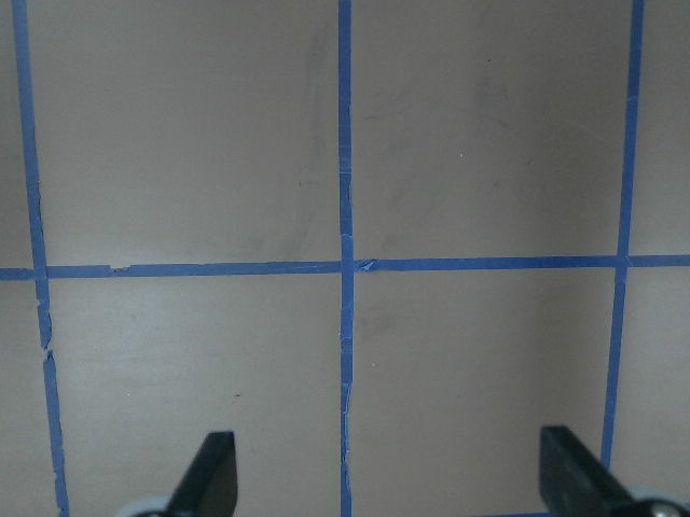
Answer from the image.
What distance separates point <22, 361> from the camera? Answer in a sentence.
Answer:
As far as I can tell, point <22, 361> is 40.5 cm from the camera.
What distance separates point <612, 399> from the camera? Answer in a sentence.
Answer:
As far as I can tell, point <612, 399> is 45.0 cm from the camera.
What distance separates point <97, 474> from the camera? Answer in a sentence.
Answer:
As far as I can tell, point <97, 474> is 42.5 cm from the camera.
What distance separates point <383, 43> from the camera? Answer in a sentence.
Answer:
As far as I can tell, point <383, 43> is 38.8 cm from the camera.
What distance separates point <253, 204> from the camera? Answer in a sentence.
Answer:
As far as I can tell, point <253, 204> is 40.0 cm from the camera.
